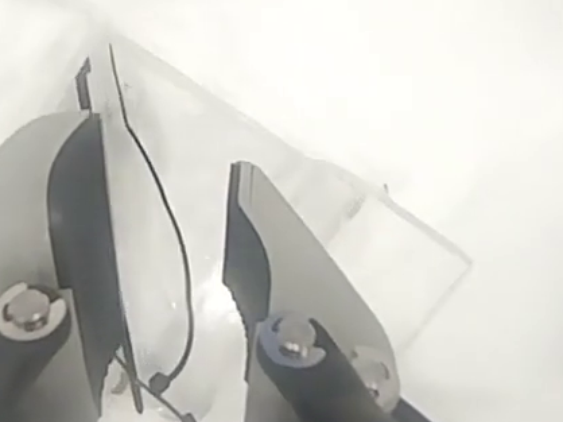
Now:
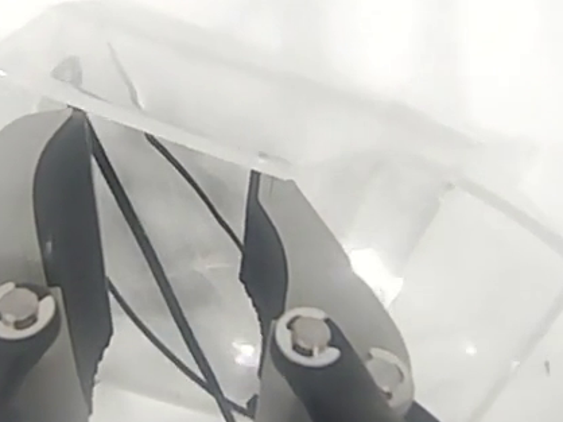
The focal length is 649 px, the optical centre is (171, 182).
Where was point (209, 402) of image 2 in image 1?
hidden
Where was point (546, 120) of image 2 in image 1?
out of view
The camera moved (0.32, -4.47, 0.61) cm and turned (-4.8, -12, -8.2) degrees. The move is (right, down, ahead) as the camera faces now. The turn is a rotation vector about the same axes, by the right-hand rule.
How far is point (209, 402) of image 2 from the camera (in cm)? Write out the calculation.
In image 1: hidden, so can't triangulate
Estimated depth ≈ 16.5 cm
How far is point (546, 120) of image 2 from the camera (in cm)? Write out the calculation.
In image 1: out of view, so can't triangulate
Estimated depth ≈ 12.7 cm
